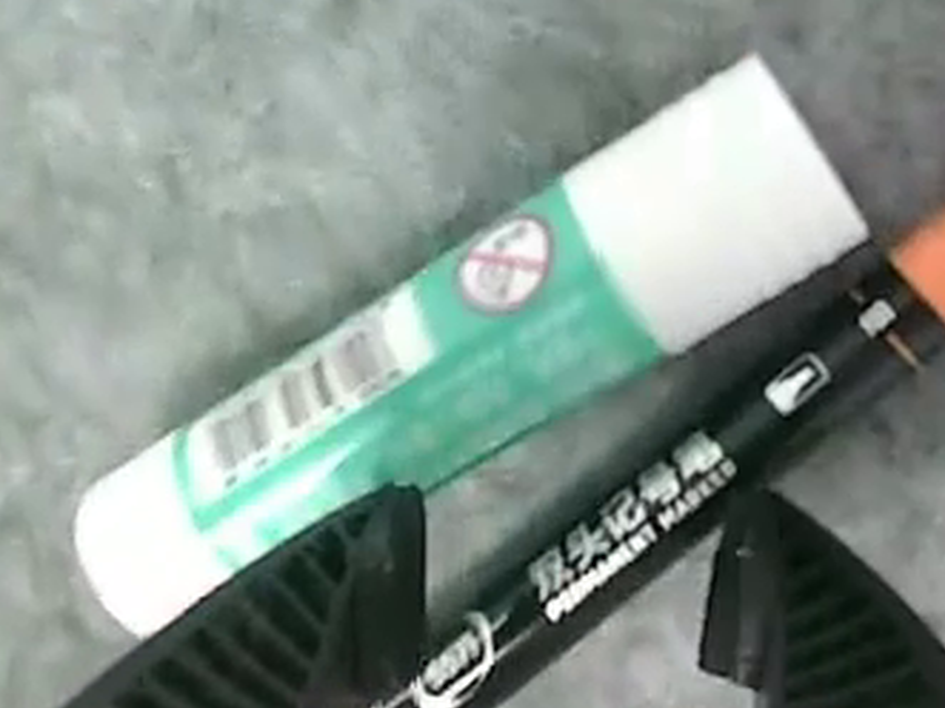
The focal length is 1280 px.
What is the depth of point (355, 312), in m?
0.142
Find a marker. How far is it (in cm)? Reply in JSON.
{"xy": [929, 292], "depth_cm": 12.2}
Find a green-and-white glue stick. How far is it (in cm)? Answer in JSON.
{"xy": [715, 206], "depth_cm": 11.7}
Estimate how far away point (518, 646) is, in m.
0.135
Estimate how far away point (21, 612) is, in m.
0.158
